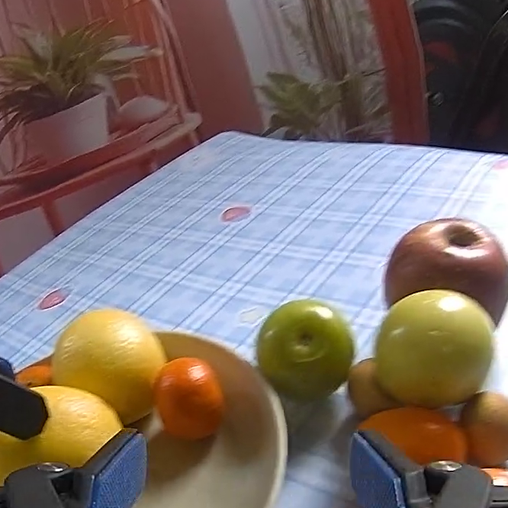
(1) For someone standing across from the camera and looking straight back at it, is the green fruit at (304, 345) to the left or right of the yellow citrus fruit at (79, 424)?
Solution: left
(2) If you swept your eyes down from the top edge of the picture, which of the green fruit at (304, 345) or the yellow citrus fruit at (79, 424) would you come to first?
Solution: the green fruit
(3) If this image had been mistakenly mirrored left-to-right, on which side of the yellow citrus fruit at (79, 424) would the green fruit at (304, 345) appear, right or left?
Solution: left
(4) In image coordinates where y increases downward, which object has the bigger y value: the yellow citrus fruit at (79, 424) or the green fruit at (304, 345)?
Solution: the yellow citrus fruit
